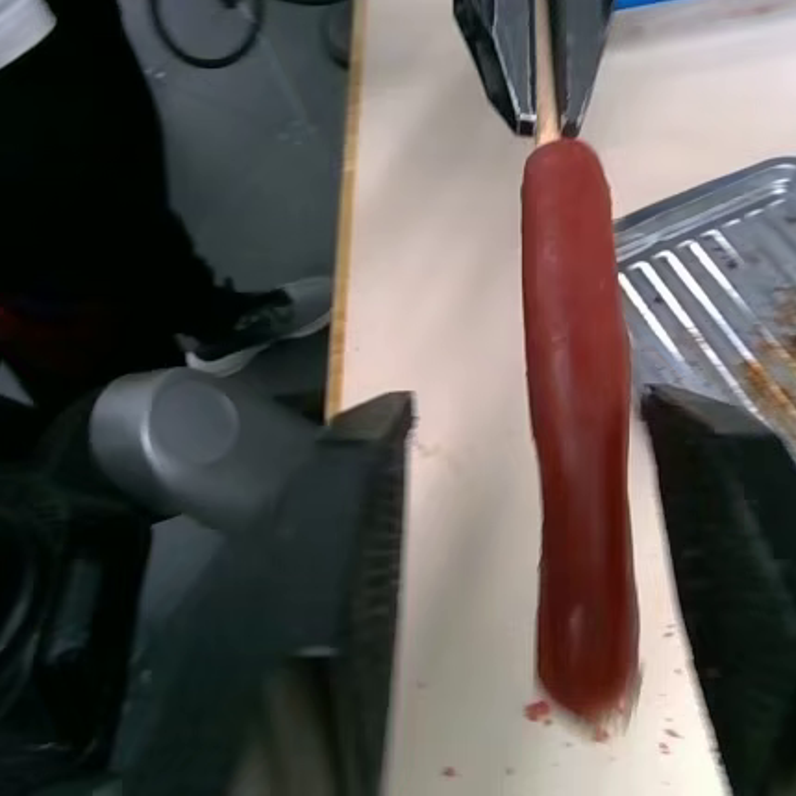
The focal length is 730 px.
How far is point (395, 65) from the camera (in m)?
0.415
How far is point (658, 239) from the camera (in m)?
0.325
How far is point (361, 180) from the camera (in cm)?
36.6
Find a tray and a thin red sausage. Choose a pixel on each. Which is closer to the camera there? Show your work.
Tray: pixel (776, 300), depth ≈ 30.4 cm
Thin red sausage: pixel (574, 332), depth ≈ 10.5 cm
Compare the depths: 10.5 < 30.4
Closer to the camera: thin red sausage
